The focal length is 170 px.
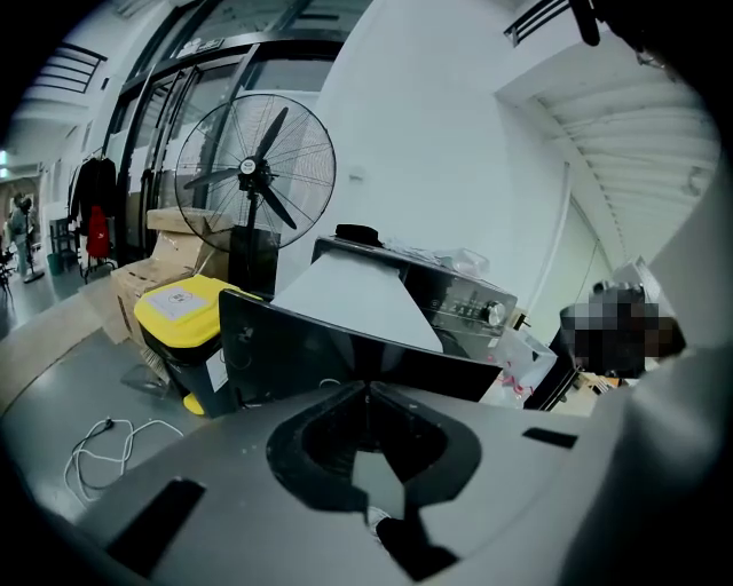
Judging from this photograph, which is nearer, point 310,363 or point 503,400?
point 310,363

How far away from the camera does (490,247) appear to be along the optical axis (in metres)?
1.17

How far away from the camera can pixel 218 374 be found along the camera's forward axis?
486 mm

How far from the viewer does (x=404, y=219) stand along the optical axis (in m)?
1.05

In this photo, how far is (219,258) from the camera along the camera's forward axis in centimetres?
99.9

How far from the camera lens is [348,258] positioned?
14.97 inches

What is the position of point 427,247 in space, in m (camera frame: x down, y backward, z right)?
(-0.322, -1.130, 0.423)

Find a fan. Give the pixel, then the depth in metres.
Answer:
(255, 172), 0.616 metres

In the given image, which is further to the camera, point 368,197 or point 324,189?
point 368,197

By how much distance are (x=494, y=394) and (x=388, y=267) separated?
3.353 ft

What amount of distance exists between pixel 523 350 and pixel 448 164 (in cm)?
151.8

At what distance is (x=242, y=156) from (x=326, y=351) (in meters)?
1.05

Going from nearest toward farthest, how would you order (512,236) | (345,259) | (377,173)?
(345,259)
(377,173)
(512,236)

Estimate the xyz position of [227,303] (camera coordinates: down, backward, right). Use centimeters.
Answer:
(0.7, -10.6, -10.1)

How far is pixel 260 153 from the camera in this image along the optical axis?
0.58 meters

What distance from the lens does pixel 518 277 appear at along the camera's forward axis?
1304 mm

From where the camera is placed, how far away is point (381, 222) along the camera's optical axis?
3.443 feet

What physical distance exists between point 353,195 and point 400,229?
368 millimetres
